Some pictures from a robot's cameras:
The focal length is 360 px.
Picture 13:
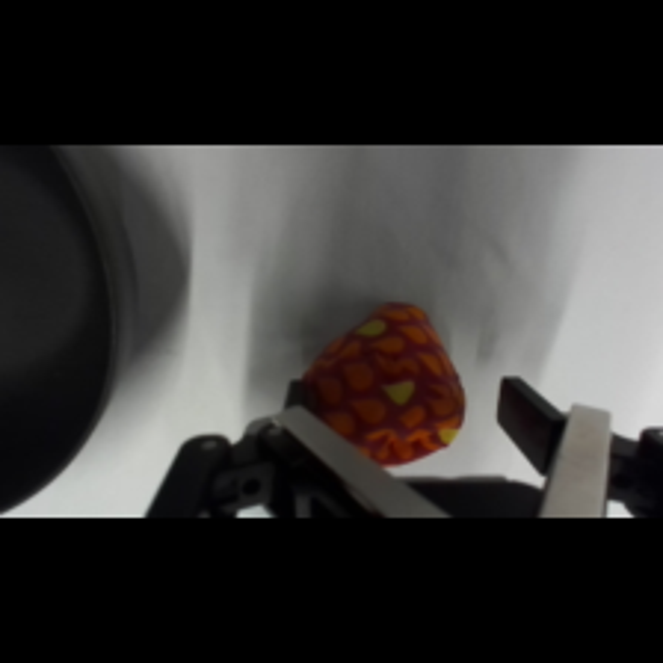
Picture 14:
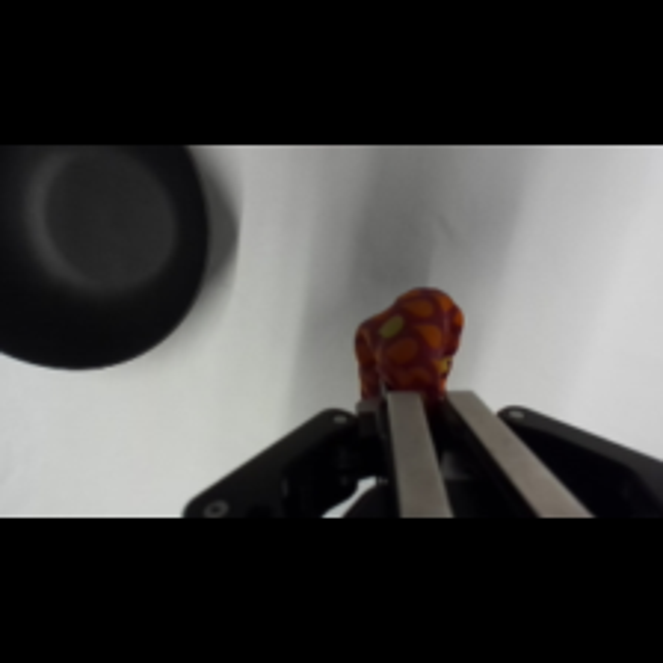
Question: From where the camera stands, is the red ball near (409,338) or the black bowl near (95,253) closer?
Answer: the red ball

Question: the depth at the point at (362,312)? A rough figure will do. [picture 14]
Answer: about 271 millimetres

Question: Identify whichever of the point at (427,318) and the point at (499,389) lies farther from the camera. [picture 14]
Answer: the point at (499,389)

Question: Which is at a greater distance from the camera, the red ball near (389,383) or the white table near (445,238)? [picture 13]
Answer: the white table

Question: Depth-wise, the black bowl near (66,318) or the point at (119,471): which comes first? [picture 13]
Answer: the black bowl near (66,318)

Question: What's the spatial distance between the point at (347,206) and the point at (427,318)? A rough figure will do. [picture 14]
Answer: about 151 millimetres

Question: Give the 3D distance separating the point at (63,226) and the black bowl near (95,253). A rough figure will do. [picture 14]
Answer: about 26 millimetres

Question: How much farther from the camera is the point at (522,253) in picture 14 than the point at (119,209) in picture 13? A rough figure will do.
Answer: 112 millimetres

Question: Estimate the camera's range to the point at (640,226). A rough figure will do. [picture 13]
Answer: about 166 millimetres

